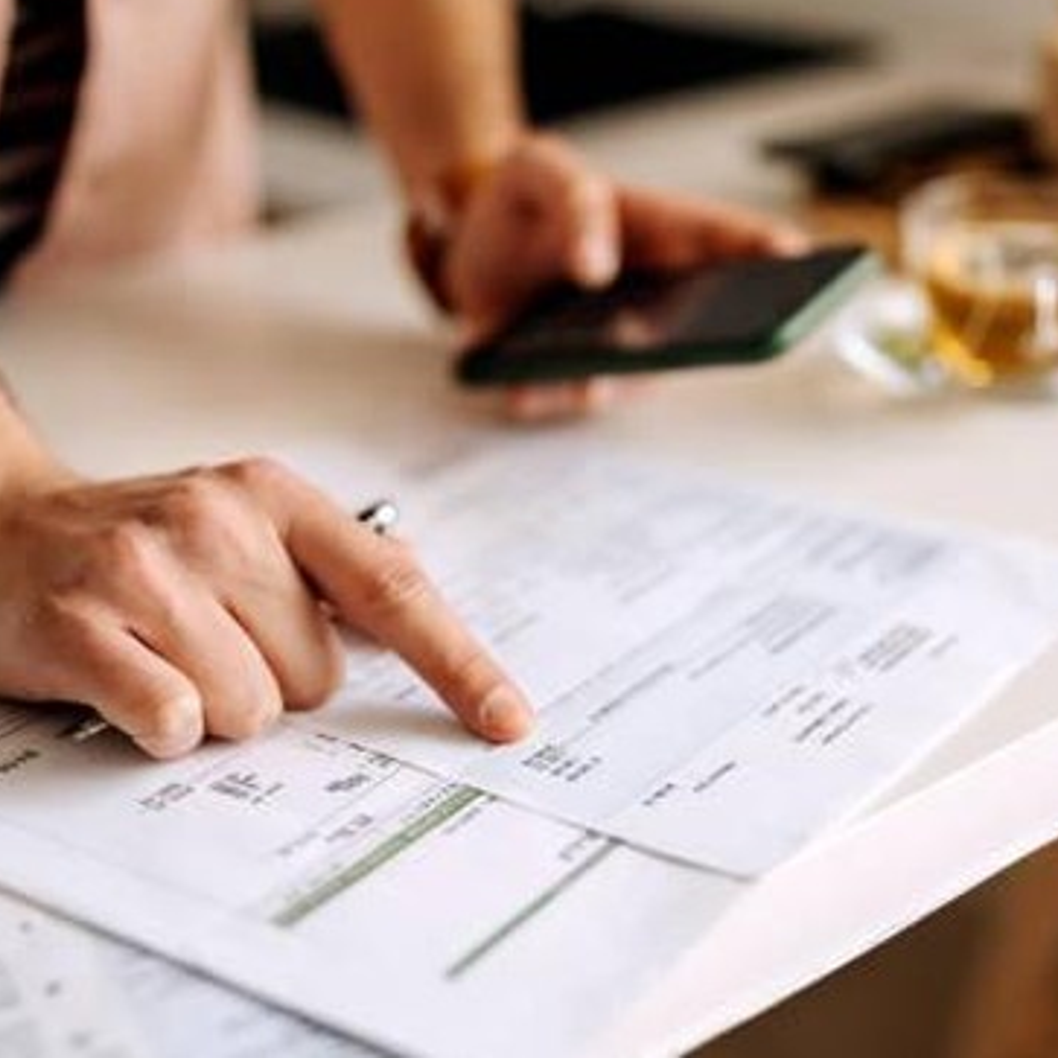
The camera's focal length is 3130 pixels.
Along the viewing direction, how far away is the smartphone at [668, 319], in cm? From where the picture was taken, the smartphone at [668, 319] is about 120.5 centimeters away.
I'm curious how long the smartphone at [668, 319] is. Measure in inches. A ruler laid along the smartphone at [668, 319] would read about 6.5 inches.
